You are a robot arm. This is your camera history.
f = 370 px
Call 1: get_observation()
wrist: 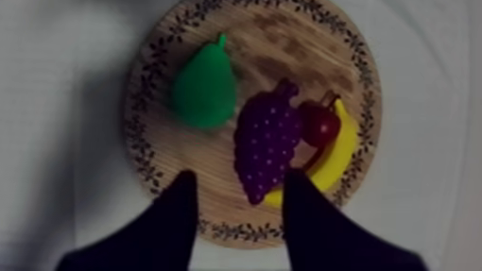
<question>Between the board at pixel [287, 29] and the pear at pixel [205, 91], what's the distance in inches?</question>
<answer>around 5.0 in</answer>
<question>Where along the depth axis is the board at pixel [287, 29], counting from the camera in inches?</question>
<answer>around 15.9 in</answer>
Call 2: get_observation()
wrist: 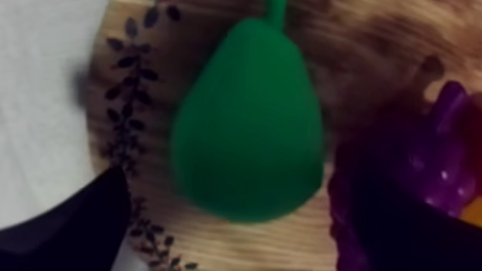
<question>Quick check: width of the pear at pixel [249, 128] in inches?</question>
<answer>around 2.2 in</answer>
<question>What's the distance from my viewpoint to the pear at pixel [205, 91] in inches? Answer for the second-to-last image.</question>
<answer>around 13.2 in</answer>
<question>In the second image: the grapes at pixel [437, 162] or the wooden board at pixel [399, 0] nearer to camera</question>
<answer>the grapes</answer>
